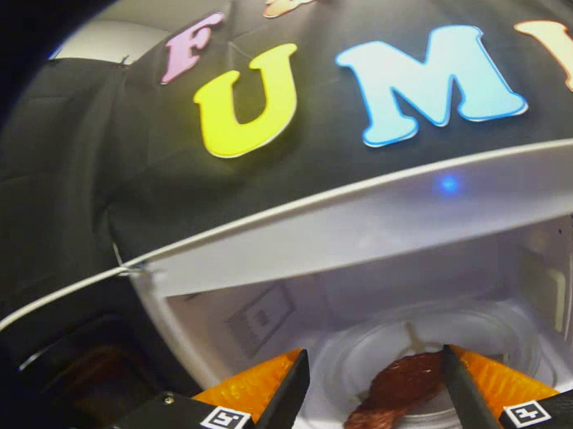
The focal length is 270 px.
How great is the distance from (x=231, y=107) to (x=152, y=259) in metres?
0.573

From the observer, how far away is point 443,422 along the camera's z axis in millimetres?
117

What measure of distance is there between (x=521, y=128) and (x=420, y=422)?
1.755ft

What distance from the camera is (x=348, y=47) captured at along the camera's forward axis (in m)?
0.496

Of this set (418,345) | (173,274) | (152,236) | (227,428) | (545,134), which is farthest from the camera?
(152,236)

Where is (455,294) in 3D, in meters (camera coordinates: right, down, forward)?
(0.213, 0.118, 0.283)

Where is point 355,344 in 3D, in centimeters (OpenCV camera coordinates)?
(7.1, 17.2, 27.1)

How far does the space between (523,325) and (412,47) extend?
609 millimetres

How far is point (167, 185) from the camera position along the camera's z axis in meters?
0.674

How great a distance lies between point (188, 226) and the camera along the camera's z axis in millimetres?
645

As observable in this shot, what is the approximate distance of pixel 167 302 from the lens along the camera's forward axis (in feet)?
0.537

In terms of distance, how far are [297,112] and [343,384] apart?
0.550m

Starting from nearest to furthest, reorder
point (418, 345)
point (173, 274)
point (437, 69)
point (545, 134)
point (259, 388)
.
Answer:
point (259, 388) → point (173, 274) → point (418, 345) → point (545, 134) → point (437, 69)

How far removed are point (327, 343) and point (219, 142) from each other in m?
0.543

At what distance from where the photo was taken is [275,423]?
0.074 m

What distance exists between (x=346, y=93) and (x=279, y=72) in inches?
7.54

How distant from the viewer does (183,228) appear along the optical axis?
0.650 m

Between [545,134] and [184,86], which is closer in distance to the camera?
[545,134]

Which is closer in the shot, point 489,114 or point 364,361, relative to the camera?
point 364,361

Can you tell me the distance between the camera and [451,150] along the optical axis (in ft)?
1.321

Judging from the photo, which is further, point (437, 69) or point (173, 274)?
point (437, 69)

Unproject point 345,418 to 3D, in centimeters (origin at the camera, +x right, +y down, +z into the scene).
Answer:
(3.2, 19.8, 16.4)

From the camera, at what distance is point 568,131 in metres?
0.269
